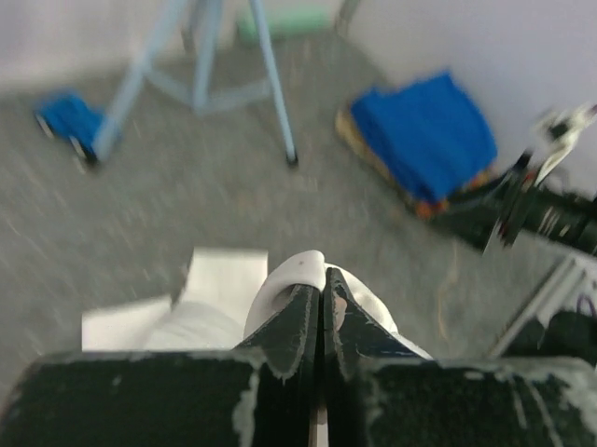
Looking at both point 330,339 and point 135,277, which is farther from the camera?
point 135,277

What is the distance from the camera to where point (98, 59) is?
650 millimetres

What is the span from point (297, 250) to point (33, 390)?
22.08 inches

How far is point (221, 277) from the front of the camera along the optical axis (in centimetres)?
53.8

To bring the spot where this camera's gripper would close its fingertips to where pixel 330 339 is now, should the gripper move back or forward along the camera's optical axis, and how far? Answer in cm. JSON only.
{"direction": "back", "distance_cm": 6.7}

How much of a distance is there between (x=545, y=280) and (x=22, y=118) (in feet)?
2.907

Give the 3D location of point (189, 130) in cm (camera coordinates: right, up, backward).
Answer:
(-16.8, 14.5, -64.1)

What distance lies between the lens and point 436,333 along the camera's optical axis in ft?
1.956

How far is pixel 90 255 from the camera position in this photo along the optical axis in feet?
1.651

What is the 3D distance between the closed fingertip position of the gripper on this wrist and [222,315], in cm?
38.2

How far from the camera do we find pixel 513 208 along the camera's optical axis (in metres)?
0.417

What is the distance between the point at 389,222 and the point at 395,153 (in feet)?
0.379

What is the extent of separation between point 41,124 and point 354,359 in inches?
24.35

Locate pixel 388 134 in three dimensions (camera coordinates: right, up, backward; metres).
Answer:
(0.147, 0.145, -0.646)

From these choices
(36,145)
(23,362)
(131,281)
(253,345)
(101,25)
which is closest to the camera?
(253,345)

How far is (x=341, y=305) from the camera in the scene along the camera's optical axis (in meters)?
0.101

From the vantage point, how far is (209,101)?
0.682 m

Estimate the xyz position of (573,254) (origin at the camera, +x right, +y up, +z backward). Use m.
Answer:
(0.563, -0.064, -0.782)

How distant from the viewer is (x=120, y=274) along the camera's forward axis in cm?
50.3

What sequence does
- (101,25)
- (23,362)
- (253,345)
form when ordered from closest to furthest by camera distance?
(253,345), (23,362), (101,25)

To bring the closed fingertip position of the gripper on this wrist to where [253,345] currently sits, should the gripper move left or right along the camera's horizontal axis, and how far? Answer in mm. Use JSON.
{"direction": "left", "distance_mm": 18}

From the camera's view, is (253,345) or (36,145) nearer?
(253,345)

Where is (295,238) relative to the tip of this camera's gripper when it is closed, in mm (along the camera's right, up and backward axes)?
(-13, -4, -453)

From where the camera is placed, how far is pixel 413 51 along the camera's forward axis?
2.770 feet

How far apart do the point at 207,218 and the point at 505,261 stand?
53.3 centimetres

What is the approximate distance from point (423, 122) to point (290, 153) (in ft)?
0.808

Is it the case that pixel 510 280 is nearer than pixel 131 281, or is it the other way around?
pixel 131 281
